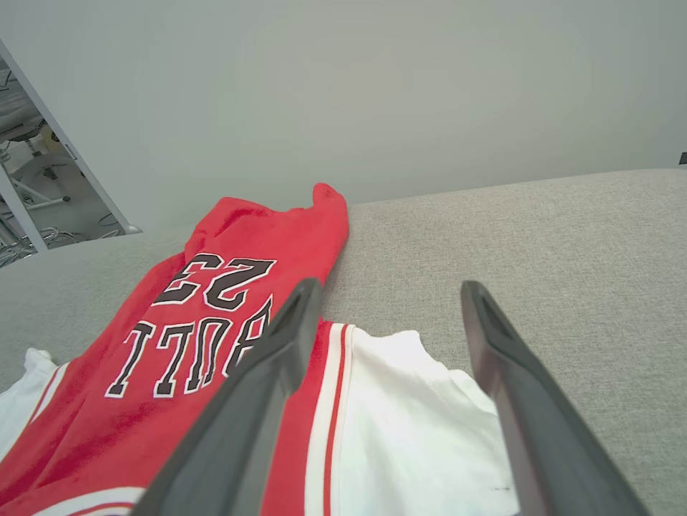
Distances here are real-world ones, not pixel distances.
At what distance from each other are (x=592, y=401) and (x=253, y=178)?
0.672 metres

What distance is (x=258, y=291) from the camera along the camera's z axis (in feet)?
1.049

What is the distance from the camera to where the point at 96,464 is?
0.232 m

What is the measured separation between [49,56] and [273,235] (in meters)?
0.616

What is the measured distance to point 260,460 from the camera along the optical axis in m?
0.067

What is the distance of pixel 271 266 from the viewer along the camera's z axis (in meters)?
0.354

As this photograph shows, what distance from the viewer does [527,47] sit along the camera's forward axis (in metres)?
0.461

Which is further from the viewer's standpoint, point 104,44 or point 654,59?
point 104,44

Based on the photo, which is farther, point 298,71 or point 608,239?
point 298,71

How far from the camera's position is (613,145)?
50.8 cm

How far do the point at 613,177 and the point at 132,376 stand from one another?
0.516 meters

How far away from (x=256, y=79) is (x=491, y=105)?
15.15 inches

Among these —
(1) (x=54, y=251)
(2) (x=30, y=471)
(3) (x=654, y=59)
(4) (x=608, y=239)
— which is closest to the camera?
(2) (x=30, y=471)

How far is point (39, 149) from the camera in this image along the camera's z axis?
2.467 metres

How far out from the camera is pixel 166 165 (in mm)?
760

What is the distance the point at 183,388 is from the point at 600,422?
26.5 cm

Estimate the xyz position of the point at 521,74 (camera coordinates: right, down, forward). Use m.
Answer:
(0.260, -0.269, 0.483)

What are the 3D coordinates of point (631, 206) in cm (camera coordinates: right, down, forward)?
(28.5, -5.1, 31.5)

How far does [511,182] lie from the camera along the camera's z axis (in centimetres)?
58.8

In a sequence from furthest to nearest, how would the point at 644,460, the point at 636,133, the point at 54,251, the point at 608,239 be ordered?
the point at 54,251
the point at 636,133
the point at 608,239
the point at 644,460

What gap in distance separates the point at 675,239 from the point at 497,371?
315 mm

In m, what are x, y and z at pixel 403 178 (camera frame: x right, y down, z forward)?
(0.113, -0.145, 0.638)
